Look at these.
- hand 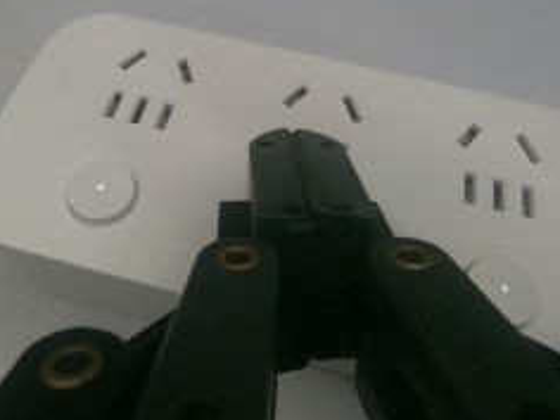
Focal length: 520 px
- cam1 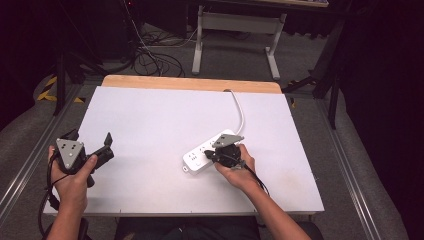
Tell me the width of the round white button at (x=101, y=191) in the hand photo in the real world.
0.6 inches.
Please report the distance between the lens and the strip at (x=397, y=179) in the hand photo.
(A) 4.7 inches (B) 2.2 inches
A
